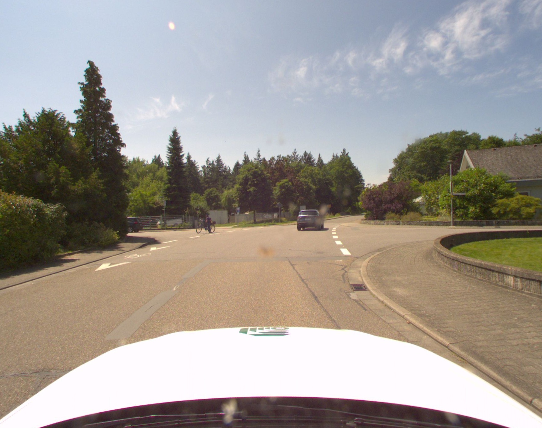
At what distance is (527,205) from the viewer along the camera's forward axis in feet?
78.2

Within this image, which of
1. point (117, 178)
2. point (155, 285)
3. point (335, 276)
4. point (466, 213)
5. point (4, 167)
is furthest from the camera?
point (466, 213)

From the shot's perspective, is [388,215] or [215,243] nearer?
[215,243]

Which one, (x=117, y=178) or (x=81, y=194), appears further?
(x=117, y=178)

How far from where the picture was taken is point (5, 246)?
874 cm

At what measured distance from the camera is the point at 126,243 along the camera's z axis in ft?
55.3

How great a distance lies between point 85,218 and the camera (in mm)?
16237

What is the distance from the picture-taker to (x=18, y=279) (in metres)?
7.90

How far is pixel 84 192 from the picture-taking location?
15.5 metres

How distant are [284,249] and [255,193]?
33.1 metres

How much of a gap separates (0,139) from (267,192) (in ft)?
112

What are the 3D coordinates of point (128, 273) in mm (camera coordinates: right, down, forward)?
(-3917, 1612, 8219)

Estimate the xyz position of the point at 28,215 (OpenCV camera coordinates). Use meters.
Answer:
(-7.99, 0.04, 9.71)

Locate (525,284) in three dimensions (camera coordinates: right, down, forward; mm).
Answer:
(4119, 1120, 5137)

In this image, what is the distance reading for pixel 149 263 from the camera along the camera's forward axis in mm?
9857

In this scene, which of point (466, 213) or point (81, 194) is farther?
point (466, 213)

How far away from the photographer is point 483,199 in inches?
978

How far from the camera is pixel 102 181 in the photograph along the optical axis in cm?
1785

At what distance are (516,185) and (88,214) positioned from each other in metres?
31.7

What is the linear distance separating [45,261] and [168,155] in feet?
111

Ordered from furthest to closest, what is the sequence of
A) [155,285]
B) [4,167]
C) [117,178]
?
1. [117,178]
2. [4,167]
3. [155,285]

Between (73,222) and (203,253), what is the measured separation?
7.33 m

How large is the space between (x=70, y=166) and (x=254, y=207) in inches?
1198
